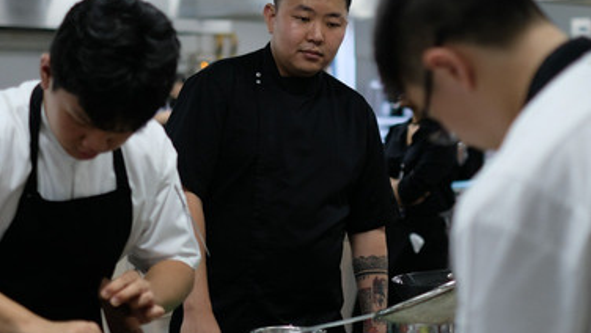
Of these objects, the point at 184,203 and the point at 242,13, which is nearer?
the point at 184,203

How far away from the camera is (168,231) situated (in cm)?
219

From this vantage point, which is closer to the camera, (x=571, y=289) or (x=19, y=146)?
(x=571, y=289)

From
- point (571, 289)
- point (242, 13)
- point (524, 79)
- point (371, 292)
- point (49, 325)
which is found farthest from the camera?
point (242, 13)

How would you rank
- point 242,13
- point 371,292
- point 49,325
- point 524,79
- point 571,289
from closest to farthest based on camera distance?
point 571,289 < point 524,79 < point 49,325 < point 371,292 < point 242,13

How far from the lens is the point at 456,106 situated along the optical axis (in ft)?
4.26

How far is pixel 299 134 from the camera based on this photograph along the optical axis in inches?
112

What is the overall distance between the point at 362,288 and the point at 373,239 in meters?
0.13

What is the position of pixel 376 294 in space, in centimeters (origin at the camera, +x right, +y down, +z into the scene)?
(22, 34, 291)

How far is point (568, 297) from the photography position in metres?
1.08

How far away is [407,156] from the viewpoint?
17.9ft

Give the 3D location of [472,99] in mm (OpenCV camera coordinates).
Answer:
(207, -78, 1281)

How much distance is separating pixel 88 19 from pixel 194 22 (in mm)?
8131

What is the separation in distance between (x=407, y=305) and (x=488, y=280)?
899mm

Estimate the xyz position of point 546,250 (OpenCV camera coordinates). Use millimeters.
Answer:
(248, 83, 1079)

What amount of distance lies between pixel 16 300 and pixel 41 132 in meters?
0.32

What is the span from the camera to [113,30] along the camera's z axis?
5.77 feet

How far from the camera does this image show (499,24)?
125 centimetres

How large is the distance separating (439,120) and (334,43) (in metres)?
1.52

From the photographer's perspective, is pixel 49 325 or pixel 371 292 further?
pixel 371 292

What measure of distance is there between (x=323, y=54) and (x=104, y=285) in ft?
3.27

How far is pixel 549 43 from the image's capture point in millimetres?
1286

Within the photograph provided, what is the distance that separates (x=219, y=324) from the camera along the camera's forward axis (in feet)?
9.25
